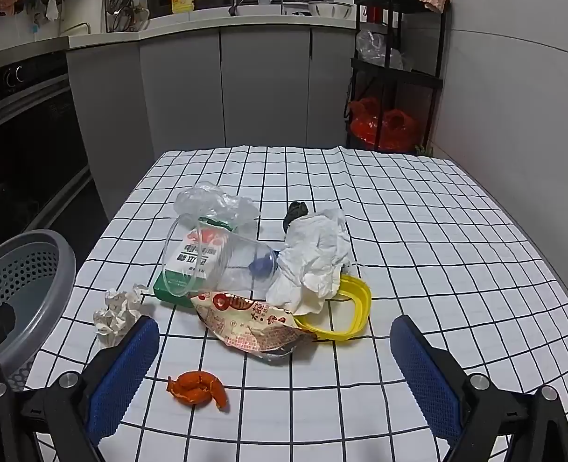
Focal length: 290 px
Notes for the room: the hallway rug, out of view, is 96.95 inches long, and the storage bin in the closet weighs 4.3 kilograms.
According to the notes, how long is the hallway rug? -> The hallway rug is 96.95 inches long.
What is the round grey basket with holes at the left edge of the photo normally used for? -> Holding things such as laundry or trash
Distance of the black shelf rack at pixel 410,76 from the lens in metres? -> 0.711
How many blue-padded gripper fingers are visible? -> Two
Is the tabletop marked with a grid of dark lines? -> Yes, it is
